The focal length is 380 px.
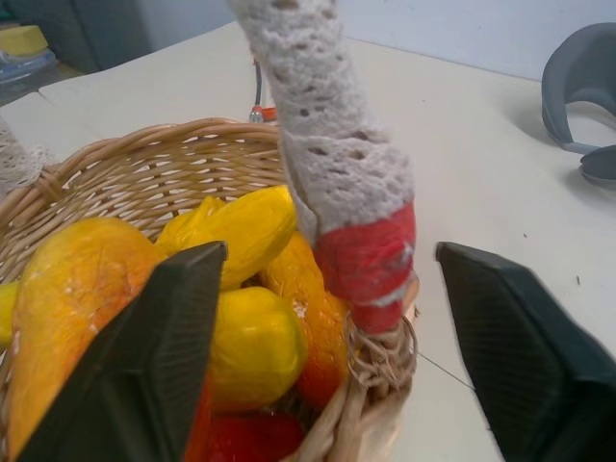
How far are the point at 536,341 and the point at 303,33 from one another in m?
0.067

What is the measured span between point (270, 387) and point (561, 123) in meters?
0.376

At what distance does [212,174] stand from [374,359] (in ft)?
0.562

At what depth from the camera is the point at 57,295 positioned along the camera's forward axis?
134mm

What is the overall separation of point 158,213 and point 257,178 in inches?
2.52

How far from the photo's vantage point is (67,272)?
0.138 meters

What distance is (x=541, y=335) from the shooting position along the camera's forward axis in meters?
0.061

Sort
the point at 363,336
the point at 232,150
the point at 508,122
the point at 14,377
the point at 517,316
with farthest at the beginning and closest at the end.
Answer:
the point at 508,122, the point at 232,150, the point at 14,377, the point at 363,336, the point at 517,316

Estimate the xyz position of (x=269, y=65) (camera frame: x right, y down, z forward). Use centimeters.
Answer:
(-0.7, -3.3, 7.5)

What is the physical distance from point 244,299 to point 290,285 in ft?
0.116

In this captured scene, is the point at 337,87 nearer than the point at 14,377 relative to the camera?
Yes

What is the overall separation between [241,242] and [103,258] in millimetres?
54

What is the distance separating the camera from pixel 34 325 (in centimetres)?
13.0

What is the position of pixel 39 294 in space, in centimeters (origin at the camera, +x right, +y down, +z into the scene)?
(-9.4, 2.3, 13.4)

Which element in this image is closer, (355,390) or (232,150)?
(355,390)

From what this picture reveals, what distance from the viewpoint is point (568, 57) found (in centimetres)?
35.8

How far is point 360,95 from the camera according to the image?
0.261ft

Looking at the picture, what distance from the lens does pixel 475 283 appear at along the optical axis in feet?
0.261

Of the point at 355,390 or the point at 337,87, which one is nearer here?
the point at 337,87

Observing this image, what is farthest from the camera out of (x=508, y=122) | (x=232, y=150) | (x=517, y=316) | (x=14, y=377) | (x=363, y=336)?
(x=508, y=122)

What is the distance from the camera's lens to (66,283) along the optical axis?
136 mm

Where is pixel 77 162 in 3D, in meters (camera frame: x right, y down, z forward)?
(-0.120, -0.037, 0.200)

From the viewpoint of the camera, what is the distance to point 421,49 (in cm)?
55.7
